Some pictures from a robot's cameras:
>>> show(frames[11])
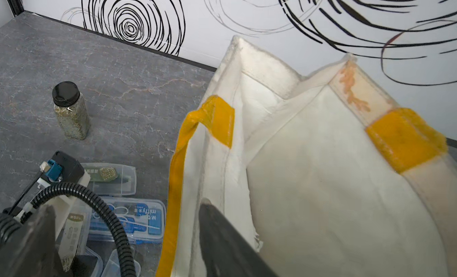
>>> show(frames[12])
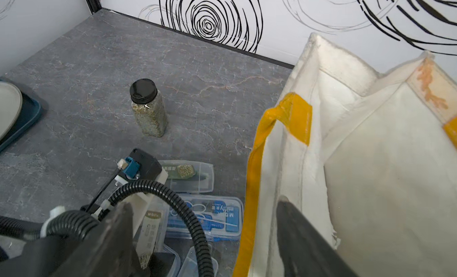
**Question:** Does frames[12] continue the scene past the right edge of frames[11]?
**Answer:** no

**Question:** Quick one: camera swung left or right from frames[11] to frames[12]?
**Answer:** left

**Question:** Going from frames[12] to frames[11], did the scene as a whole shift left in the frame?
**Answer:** yes

